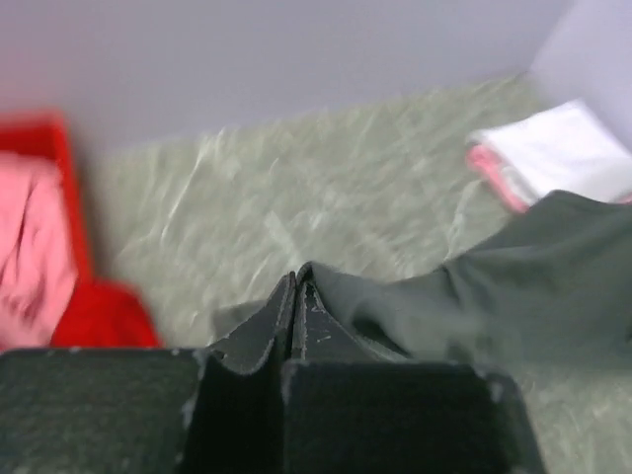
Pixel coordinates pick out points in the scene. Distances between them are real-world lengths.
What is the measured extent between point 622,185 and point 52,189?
829 mm

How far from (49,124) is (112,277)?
0.200 metres

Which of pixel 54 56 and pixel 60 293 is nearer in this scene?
pixel 60 293

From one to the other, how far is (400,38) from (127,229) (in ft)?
1.655

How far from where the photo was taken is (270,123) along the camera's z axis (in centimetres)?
62.6

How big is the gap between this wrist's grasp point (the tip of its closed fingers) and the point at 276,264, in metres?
0.354

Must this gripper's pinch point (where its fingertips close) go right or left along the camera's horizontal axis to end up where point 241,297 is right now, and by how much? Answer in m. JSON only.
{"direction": "left", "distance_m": 0.083}

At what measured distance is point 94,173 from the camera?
0.528m

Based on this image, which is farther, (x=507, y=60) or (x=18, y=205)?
(x=507, y=60)

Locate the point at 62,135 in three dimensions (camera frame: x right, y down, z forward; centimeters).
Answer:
(-30.6, -12.6, 46.4)

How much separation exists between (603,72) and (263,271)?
725 millimetres

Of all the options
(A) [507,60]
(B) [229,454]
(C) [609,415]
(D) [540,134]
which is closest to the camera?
(B) [229,454]

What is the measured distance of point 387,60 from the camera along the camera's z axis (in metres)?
0.647

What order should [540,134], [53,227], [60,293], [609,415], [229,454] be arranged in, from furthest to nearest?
[540,134]
[609,415]
[53,227]
[60,293]
[229,454]

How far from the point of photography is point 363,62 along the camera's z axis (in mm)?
626

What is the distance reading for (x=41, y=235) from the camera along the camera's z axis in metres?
0.417

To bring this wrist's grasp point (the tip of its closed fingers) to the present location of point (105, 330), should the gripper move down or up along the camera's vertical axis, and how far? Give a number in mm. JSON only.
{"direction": "down", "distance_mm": 66}

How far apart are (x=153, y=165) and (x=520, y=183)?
21.69 inches

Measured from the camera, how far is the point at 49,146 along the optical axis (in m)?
0.473

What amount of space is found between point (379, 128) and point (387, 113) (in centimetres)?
4.6

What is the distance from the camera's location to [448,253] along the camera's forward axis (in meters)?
0.550

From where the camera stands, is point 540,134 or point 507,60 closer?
point 540,134

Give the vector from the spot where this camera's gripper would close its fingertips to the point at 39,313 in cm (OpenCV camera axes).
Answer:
(-26.4, 5.5, 22.5)

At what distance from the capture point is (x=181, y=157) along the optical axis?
564 mm

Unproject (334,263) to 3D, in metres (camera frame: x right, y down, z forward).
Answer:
(0.026, 0.031, 0.515)

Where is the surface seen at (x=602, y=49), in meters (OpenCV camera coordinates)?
(0.525, -0.345, 0.696)

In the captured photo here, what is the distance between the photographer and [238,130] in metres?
0.609
